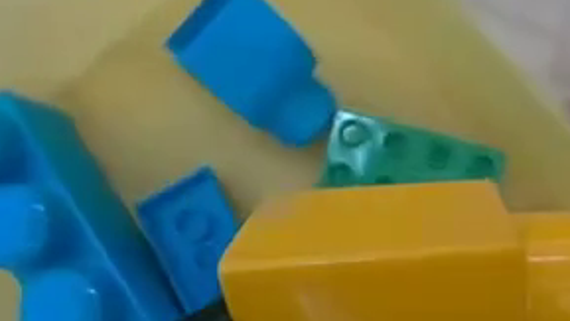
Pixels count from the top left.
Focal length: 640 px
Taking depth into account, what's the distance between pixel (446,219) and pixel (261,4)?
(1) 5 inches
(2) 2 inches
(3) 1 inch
(1) 5 inches
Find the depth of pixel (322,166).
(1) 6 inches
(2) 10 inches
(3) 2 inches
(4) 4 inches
(2) 10 inches
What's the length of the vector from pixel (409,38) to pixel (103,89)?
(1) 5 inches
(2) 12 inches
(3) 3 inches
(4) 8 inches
(1) 5 inches
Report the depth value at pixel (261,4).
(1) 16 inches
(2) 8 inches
(2) 8 inches
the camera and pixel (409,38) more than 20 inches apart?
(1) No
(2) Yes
(1) No
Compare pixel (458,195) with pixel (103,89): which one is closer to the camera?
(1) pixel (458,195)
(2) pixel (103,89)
(1) pixel (458,195)
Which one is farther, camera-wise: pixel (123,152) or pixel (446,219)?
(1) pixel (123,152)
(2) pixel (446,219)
(1) pixel (123,152)
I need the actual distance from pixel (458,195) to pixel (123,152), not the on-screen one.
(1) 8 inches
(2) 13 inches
(1) 8 inches
